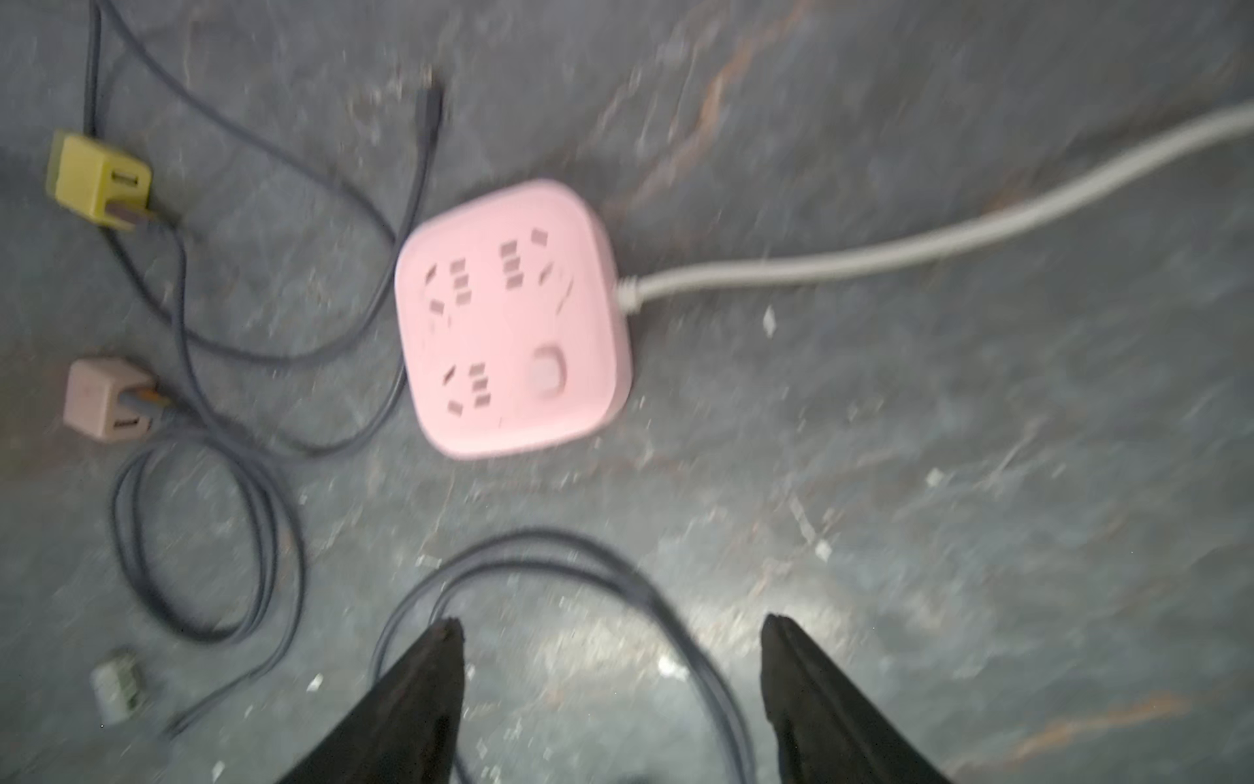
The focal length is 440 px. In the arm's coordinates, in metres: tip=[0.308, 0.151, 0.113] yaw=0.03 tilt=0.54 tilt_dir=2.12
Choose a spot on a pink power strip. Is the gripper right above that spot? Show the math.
Pink power strip: at (517, 318)
Where the gripper would land: (684, 513)
Offset right in the image ≈ -0.064 m
Offset up in the image ≈ 0.078 m
Image right, in the arm's axes = (cos(yaw), sin(yaw)) = (cos(0.03), sin(0.03)) = (1.000, 0.030)
Image up, in the arm's axes = (-sin(yaw), cos(yaw)) = (-0.030, 1.000)
Move = offset right · image right + offset up · image up = -0.064 · (1.000, 0.030) + 0.078 · (-0.030, 1.000) = (-0.066, 0.076) m
New position = tip + move = (0.308, 0.151) + (-0.066, 0.076) = (0.242, 0.227) m
Distance to move = √((-0.066)² + 0.076²) = 0.101 m
Lined up (within 0.02 m)? 0.101 ≥ 0.02, so no
